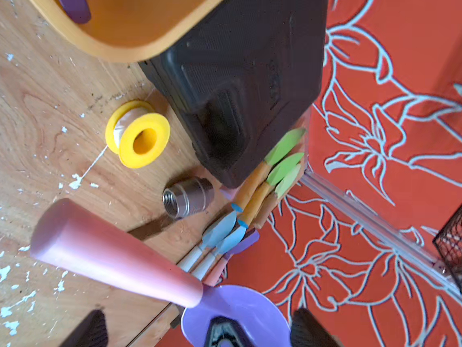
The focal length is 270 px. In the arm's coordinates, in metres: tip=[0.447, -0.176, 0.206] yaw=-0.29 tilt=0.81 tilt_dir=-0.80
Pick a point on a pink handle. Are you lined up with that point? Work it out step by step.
Pink handle: pixel (115, 257)
Where the gripper would land if it went straight down: (15, 91)
Error right in the image ≈ -0.007 m (measured in the arm's xy plane; from this camera angle, the point appears right of the landing spot)
Error up in the image ≈ -0.025 m
Image right, in the arm's axes = (cos(yaw), sin(yaw)) = (cos(-0.29), sin(-0.29)) = (0.958, -0.286)
Image up, in the arm's axes = (-sin(yaw), cos(yaw)) = (0.286, 0.958)
Move = error right · image right + error up · image up = -0.007 · (0.958, -0.286) + (-0.025) · (0.286, 0.958) = (-0.014, -0.022) m
Target = tip + move = (0.447, -0.176) + (-0.014, -0.022) = (0.433, -0.198) m
Distance to move = √((-0.014)² + (-0.022)²) = 0.026 m
Lined up (within 0.02 m)? 0.026 ≥ 0.02, so no
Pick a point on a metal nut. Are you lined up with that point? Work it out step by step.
Metal nut: pixel (188, 197)
Where the gripper would land if it went straight down: (15, 91)
Error right in the image ≈ 0.115 m
Error up in the image ≈ -0.175 m
Image right, in the arm's axes = (cos(yaw), sin(yaw)) = (cos(-0.29), sin(-0.29)) = (0.958, -0.286)
Image up, in the arm's axes = (-sin(yaw), cos(yaw)) = (0.286, 0.958)
Move = error right · image right + error up · image up = 0.115 · (0.958, -0.286) + (-0.175) · (0.286, 0.958) = (0.060, -0.201) m
Target = tip + move = (0.447, -0.176) + (0.060, -0.201) = (0.507, -0.377) m
Distance to move = √(0.060² + (-0.201)²) = 0.210 m
Lined up (within 0.02 m)? 0.210 ≥ 0.02, so no
